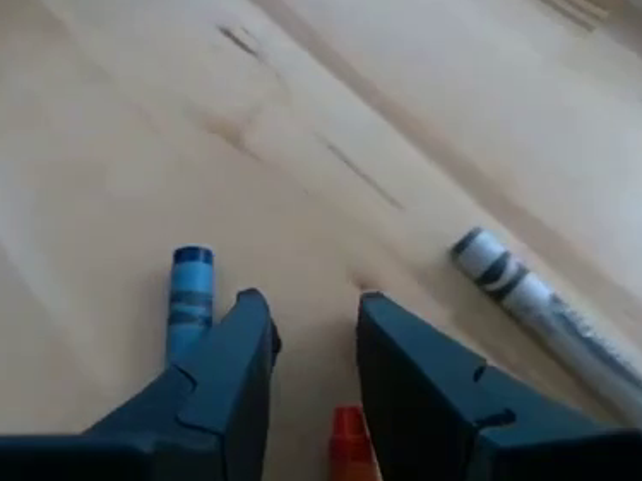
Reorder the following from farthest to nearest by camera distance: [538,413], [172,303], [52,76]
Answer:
[52,76] → [172,303] → [538,413]

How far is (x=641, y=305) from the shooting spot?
0.342 feet

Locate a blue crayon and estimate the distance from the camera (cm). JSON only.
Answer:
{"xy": [190, 295], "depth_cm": 9.1}

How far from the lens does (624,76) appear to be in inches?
5.02

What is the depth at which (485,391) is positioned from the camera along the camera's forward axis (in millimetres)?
70

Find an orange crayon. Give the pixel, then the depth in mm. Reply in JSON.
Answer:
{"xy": [348, 461], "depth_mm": 88}

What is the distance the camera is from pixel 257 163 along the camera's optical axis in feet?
0.354

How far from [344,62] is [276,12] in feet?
0.070

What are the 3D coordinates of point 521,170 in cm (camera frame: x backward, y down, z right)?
(-11.3, -1.4, 3.9)

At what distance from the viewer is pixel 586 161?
116 millimetres

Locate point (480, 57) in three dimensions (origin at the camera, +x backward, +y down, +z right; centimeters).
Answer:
(-12.5, -4.0, 3.5)

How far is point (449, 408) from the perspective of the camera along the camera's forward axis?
0.220ft

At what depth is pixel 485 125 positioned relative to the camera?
117 mm

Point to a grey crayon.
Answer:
(570, 331)

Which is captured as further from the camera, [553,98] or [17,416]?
[553,98]

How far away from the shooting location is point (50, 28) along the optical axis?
0.387 ft

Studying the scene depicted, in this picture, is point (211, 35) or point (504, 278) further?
point (211, 35)

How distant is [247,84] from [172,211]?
34 millimetres

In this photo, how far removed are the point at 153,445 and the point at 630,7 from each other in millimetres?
152

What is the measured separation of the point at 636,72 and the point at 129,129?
0.363 feet
